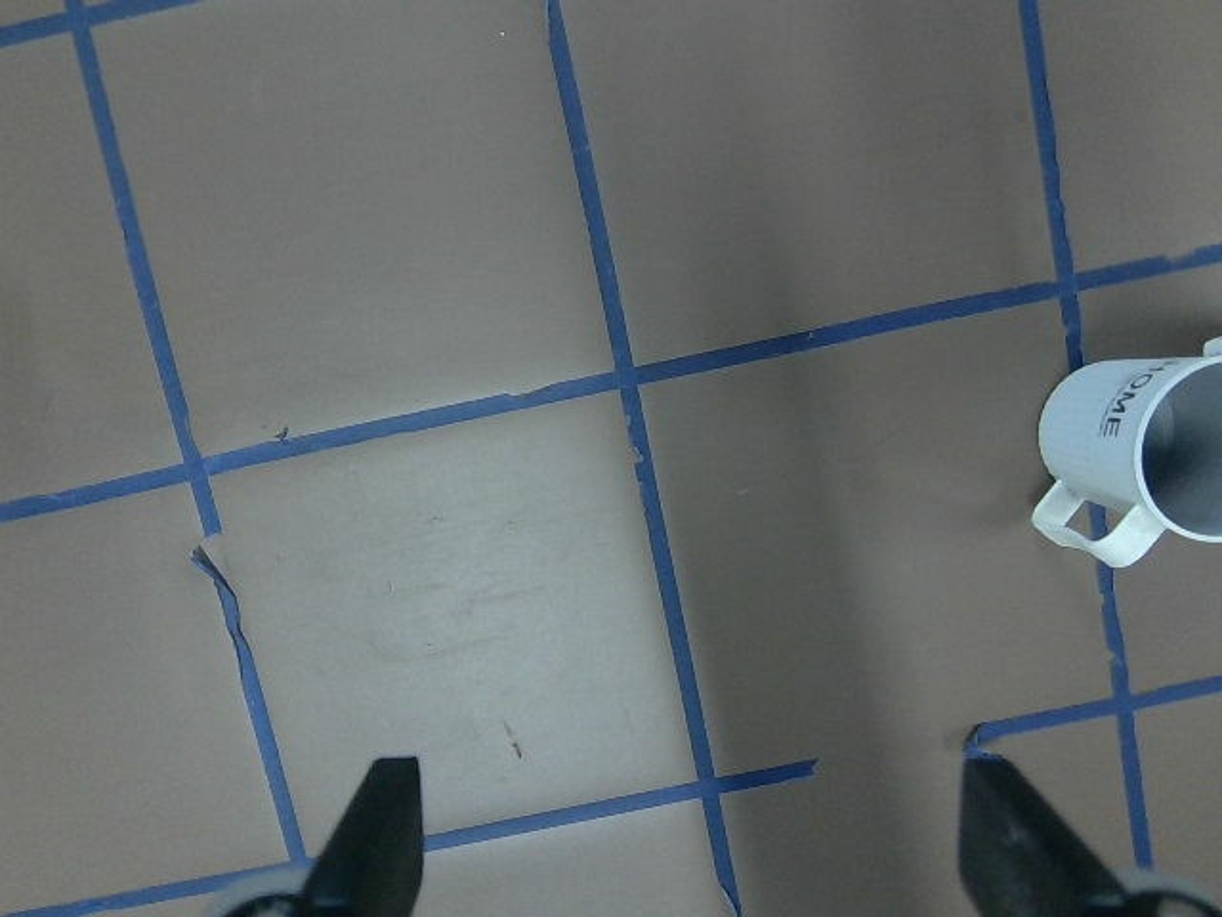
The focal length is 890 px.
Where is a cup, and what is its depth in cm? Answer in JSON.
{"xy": [1131, 428], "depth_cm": 39.2}
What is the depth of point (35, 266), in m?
0.466
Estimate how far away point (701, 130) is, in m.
0.460
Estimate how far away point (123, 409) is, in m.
0.476
